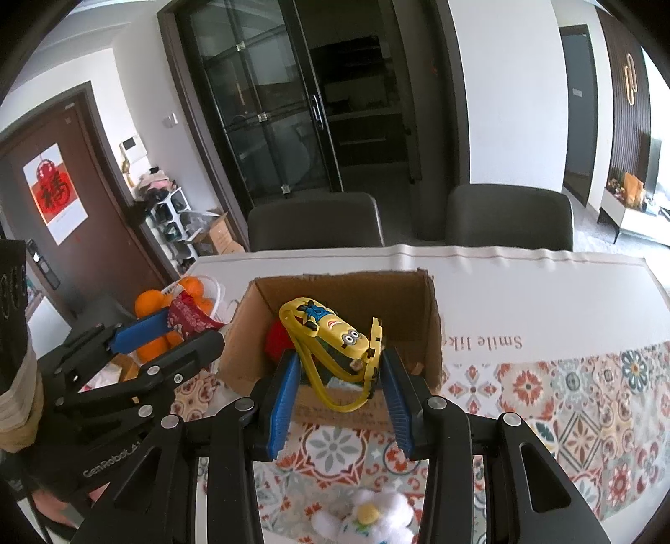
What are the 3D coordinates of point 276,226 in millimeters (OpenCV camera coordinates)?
(-170, -166, 670)

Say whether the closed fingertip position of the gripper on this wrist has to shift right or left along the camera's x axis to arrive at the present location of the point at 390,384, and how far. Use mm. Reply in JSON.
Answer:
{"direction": "right", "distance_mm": 18}

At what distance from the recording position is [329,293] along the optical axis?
1.108 ft

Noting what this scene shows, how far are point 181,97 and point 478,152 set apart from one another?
1.765 metres

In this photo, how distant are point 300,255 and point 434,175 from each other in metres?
1.196

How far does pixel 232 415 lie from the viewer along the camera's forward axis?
6.7 cm

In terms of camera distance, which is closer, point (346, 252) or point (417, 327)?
point (417, 327)

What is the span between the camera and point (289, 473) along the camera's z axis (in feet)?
0.926

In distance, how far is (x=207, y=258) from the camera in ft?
2.512

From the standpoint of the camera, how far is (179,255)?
1802 millimetres

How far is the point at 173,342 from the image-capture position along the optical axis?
0.382 meters

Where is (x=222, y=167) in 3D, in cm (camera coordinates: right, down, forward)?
(-79.3, -82.5, 150.0)

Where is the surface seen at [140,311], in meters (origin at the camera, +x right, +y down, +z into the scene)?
(-0.450, 0.054, 0.458)

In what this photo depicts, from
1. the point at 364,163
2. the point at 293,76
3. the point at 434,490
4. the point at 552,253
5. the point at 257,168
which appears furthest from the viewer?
the point at 364,163

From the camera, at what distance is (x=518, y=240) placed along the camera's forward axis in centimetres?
52.1

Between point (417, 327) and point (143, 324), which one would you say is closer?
point (143, 324)

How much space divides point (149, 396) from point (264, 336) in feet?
0.918

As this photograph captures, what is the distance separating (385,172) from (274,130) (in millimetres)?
1854

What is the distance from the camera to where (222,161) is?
4.851 feet

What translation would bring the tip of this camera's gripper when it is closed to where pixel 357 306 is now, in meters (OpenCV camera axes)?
(0.024, -0.012, 0.217)

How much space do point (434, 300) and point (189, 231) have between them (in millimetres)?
1857

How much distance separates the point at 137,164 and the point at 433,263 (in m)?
2.110

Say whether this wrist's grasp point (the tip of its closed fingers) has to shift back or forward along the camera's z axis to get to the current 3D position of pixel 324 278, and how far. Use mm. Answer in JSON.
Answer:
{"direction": "forward", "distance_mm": 194}

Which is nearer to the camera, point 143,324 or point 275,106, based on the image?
point 143,324

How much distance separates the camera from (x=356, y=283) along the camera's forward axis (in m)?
0.320

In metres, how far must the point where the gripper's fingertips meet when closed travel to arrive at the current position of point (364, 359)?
0.027

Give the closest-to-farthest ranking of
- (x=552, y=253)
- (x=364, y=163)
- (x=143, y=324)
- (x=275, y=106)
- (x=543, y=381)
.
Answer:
(x=143, y=324)
(x=543, y=381)
(x=552, y=253)
(x=275, y=106)
(x=364, y=163)
